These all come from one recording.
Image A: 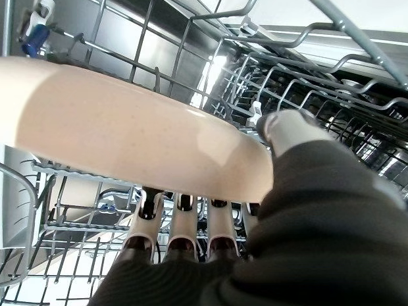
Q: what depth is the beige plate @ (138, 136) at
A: About 8.4 cm
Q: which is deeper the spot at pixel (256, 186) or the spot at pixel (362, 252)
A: The spot at pixel (256, 186)
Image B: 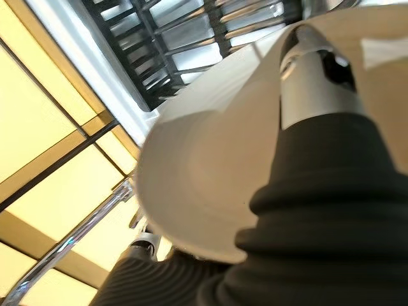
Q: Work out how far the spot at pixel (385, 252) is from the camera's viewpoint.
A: About 3.7 cm
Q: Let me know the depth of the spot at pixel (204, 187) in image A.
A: About 9.6 cm
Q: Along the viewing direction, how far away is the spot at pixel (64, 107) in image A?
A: About 7.7 cm
